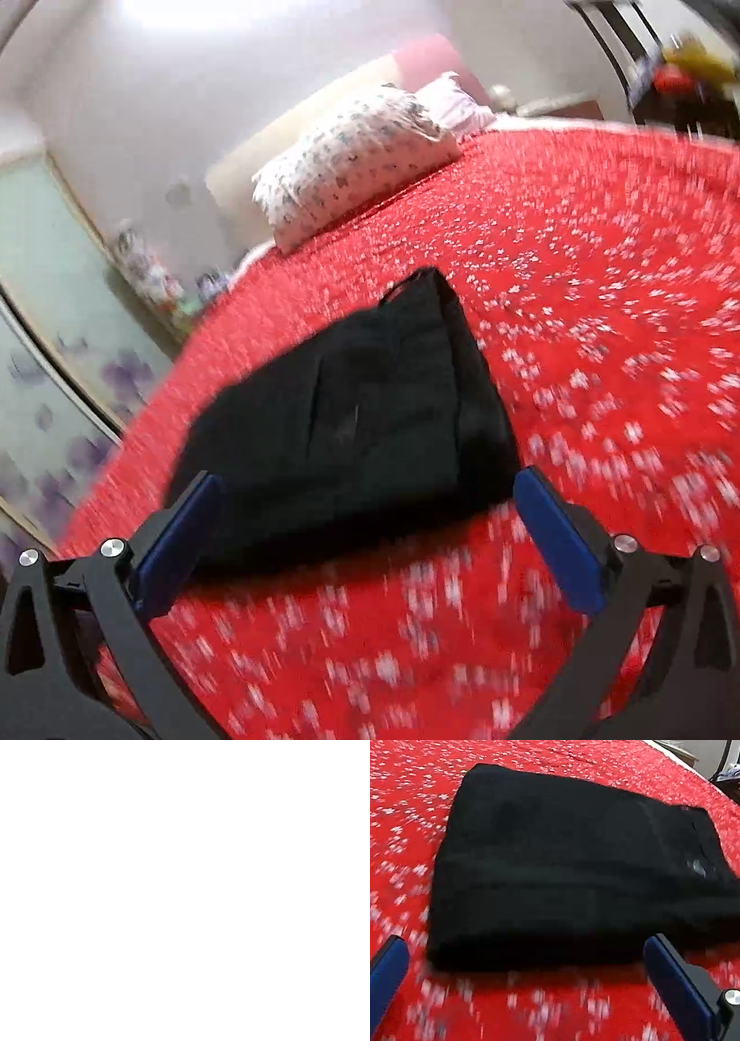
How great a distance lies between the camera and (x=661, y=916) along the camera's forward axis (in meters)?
0.176

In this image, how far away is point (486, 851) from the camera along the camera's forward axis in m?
0.186

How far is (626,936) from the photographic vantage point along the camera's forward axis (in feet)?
0.531

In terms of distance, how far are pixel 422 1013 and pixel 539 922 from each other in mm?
74

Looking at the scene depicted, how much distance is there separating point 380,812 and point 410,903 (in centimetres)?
14.6

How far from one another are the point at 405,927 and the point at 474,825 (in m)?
0.093

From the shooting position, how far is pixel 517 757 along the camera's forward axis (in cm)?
51.6

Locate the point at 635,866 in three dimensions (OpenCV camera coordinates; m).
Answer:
(0.064, -0.018, 0.218)

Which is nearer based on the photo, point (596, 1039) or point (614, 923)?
point (596, 1039)

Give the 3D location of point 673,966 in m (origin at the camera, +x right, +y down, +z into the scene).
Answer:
(0.043, 0.028, 0.095)

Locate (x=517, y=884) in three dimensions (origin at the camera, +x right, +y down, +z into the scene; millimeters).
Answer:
(-21, -3, 161)

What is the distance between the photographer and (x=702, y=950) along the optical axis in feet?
0.695

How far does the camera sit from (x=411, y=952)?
0.139 m

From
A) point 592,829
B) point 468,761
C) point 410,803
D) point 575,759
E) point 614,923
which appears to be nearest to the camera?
point 614,923

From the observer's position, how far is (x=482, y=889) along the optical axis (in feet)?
0.506

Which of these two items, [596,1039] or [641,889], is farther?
[641,889]

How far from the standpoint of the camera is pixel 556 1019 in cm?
13.7

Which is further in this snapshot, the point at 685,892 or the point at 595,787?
the point at 595,787

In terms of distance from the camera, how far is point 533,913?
0.487ft

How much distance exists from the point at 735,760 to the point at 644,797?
191.2cm

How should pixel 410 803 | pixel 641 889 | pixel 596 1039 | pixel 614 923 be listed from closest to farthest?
pixel 596 1039 < pixel 614 923 < pixel 641 889 < pixel 410 803

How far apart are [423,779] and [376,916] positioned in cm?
25.4

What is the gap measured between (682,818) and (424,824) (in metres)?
0.303
